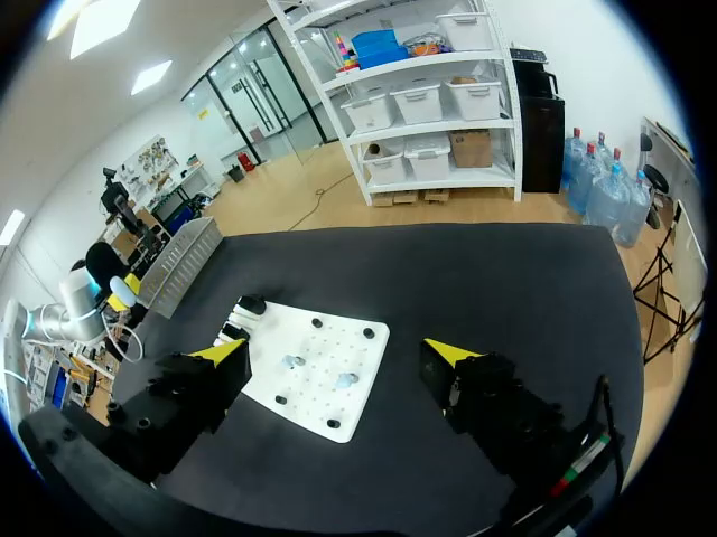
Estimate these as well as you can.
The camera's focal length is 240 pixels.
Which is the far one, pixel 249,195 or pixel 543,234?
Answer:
pixel 249,195
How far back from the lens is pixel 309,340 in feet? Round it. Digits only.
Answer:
1
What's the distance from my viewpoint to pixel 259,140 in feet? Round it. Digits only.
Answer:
12
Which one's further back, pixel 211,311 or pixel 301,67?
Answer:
pixel 301,67
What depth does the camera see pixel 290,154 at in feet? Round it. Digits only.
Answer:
12
